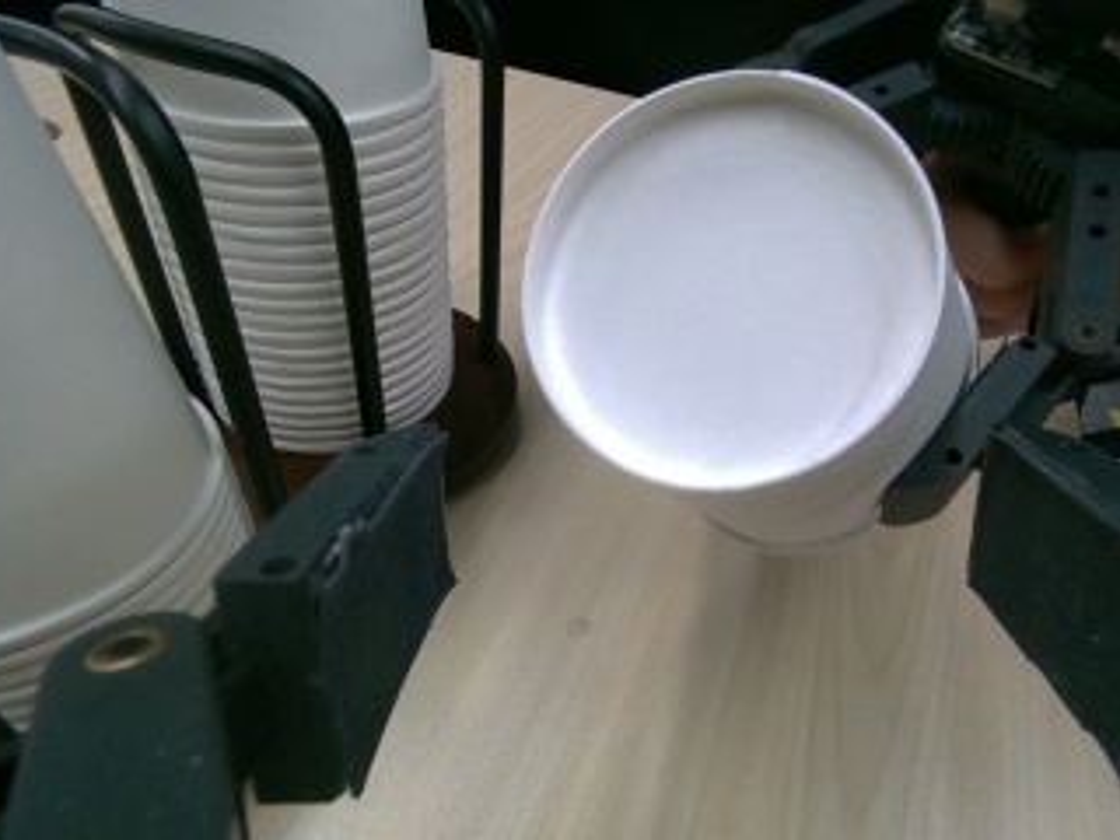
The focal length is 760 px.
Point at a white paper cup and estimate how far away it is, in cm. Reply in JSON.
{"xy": [747, 320], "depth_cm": 9.4}
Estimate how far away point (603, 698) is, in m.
0.192
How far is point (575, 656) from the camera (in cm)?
20.0
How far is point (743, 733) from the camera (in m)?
0.190
